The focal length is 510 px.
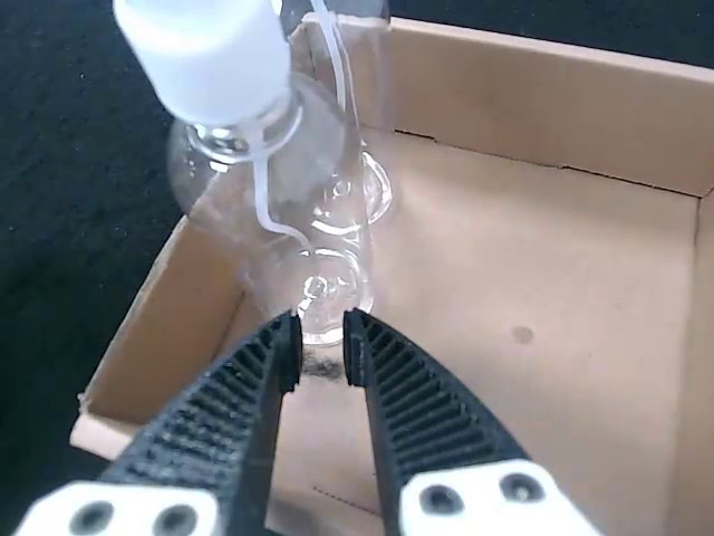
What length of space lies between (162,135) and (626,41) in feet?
0.689

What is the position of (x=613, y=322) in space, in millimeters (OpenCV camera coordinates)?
(87, 20, 169)

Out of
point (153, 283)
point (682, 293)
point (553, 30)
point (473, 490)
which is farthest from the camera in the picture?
point (553, 30)

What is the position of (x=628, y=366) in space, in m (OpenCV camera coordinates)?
(0.089, 0.034, 0.163)

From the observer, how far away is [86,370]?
0.185 m

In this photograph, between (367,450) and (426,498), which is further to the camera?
(367,450)

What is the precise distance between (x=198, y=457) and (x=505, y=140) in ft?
0.513

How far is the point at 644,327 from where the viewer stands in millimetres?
167

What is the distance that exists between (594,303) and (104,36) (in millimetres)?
266

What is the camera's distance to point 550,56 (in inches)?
6.08

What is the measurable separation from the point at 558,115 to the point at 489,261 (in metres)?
0.055

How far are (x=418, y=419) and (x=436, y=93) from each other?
128mm

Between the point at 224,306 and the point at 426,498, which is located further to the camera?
the point at 224,306

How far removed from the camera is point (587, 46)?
225 mm

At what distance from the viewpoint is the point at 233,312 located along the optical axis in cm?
18.2

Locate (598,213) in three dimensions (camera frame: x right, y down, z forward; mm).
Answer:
(91, -17, 186)

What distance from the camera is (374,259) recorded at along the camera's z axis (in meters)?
0.189

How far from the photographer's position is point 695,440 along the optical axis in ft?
0.474

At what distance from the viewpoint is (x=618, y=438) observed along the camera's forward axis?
0.506 feet

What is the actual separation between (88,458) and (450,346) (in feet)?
0.416

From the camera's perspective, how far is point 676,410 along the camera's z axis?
15.5 cm

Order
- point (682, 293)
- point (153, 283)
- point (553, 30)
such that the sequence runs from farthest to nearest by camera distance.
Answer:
point (553, 30)
point (682, 293)
point (153, 283)

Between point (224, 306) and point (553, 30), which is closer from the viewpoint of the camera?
point (224, 306)
